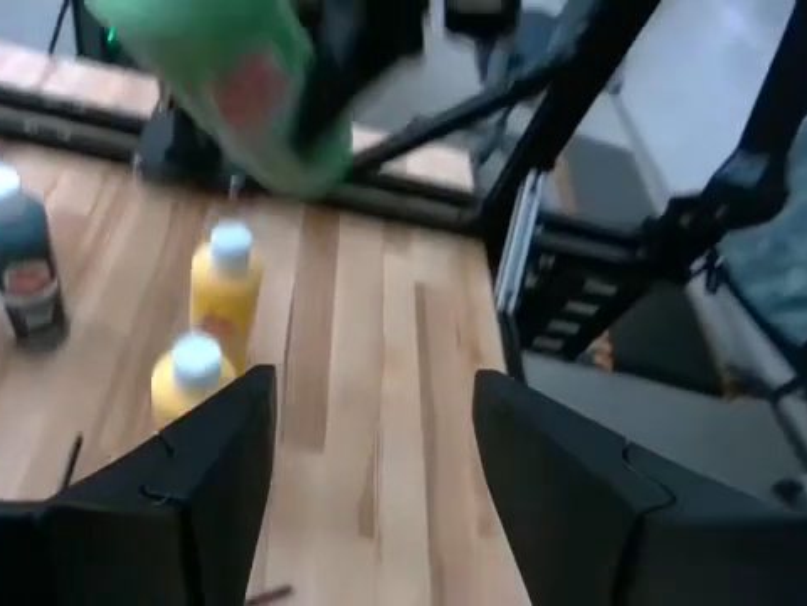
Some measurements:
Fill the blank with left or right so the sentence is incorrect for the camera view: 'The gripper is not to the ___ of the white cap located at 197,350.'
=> right
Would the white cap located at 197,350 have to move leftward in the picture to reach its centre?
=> no
